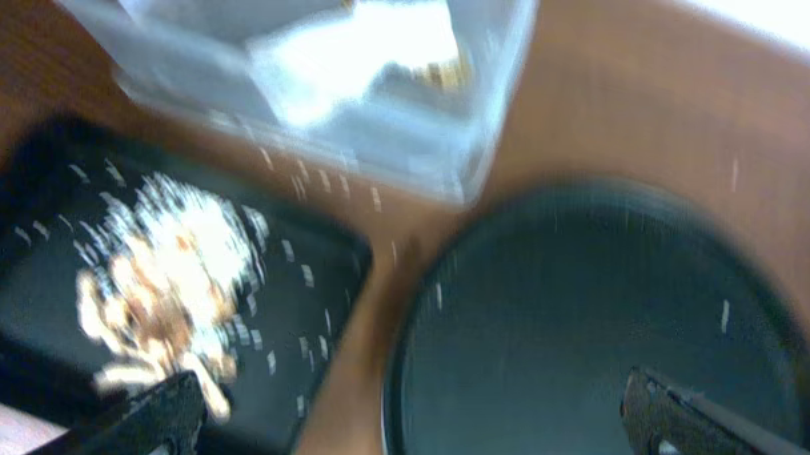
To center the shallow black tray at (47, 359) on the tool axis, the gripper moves 10.1 inches left and 5.3 inches down.
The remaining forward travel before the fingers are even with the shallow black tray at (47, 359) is 6.3 inches.
